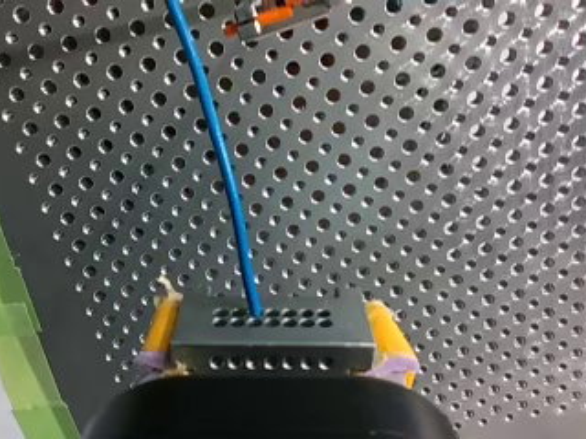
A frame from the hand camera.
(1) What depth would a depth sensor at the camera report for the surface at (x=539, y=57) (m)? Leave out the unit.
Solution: 0.323
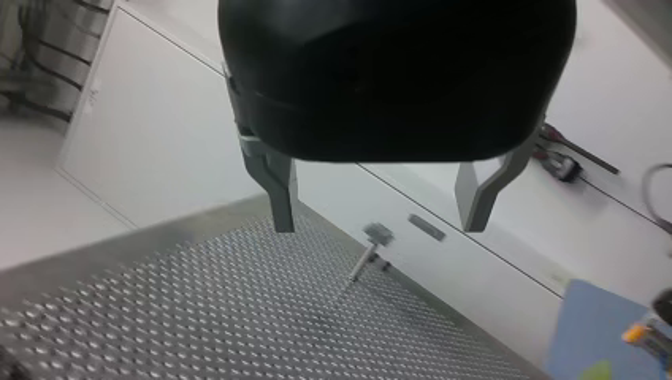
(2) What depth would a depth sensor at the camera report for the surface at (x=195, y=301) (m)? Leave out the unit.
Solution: 0.578
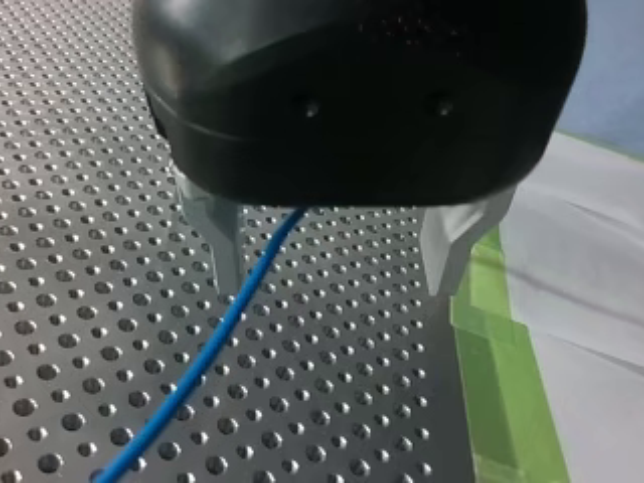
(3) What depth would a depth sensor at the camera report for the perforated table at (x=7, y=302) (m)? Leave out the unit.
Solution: 0.277
